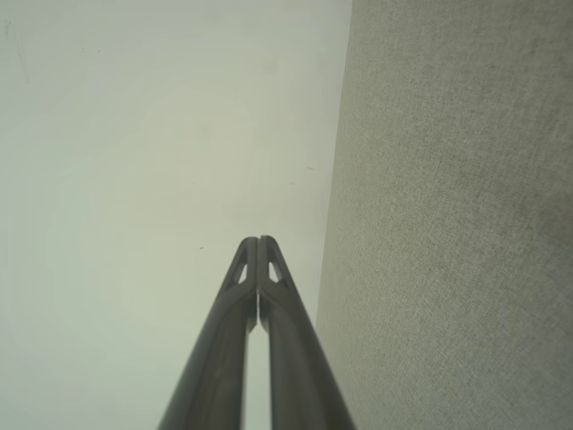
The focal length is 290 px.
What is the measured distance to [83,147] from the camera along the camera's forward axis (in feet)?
1.158

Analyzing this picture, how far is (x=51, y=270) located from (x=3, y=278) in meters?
0.076

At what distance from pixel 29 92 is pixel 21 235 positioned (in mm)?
188

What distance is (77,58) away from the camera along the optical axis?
33.2cm

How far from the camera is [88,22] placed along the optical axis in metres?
0.336

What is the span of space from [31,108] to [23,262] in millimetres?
215

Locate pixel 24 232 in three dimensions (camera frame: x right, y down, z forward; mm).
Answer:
(-357, 22, 372)

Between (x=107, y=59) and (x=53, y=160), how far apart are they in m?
0.139

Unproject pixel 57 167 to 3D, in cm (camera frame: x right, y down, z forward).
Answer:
(-28.6, -6.0, 35.1)

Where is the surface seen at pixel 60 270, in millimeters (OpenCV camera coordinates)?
(-330, 80, 400)

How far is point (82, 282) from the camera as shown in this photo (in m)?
0.416

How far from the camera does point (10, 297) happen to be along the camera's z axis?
1.325ft

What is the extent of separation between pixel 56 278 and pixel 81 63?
29.6 cm

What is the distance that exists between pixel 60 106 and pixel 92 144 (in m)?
0.053

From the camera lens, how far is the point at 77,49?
0.332 metres

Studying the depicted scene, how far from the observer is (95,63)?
13.36 inches

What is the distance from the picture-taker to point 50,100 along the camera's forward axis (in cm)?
33.5

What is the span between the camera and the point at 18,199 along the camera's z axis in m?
0.358
